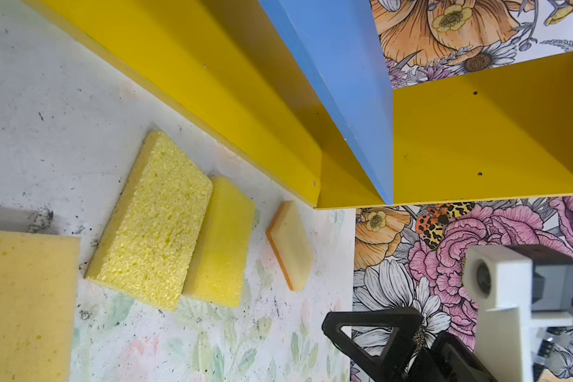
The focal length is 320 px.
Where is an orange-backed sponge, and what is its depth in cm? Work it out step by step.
Pixel: (291, 245)
Opposite edges: (278, 209), (304, 286)
Apparent size = √((304 - 278)² + (286 - 209)²) = 81 px
Real size ≈ 12.3 cm
Depth = focal length · real size / apparent size = 320 · 12.3 / 81 = 48.6 cm
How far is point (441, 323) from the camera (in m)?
0.81
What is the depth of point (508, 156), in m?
0.47
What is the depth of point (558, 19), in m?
0.59
